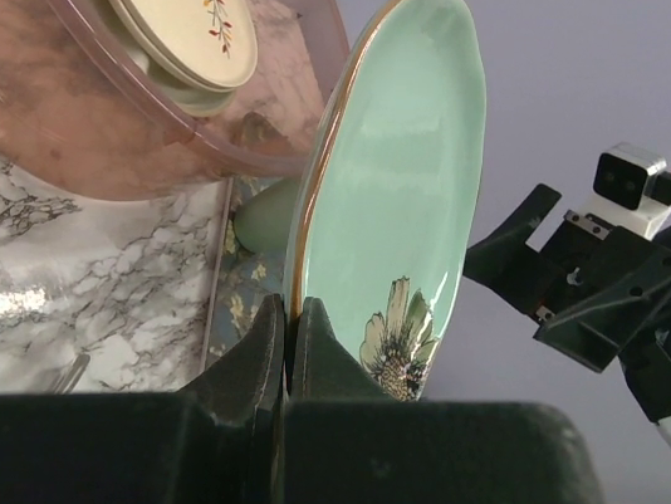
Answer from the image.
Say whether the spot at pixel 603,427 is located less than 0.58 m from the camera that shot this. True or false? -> False.
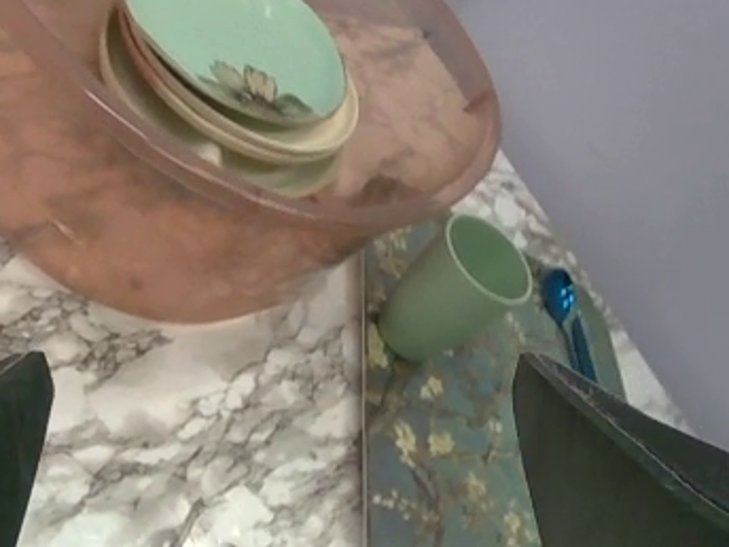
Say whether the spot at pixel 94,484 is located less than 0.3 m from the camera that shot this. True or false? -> False.
